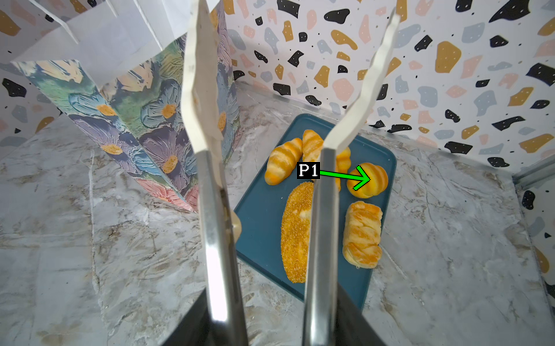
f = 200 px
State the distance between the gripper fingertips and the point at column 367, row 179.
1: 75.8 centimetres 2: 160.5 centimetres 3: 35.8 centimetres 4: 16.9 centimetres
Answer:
3
